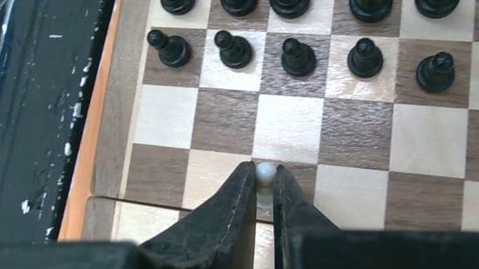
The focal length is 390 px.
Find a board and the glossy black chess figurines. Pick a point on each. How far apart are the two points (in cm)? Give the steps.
Board: pixel (431, 139), depth ≈ 16.6 cm
Glossy black chess figurines: pixel (365, 57), depth ≈ 16.4 cm
Difference in the image plane ≈ 4.5 cm
Depth difference = 16.6 − 16.4 = 0.2 cm
Total distance = √(difference in the image plane² + depth difference²) = √(4.5² + 0.2²) = 4.5 cm
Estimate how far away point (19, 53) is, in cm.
24.5
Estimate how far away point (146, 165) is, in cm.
19.0
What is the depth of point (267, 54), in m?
0.185
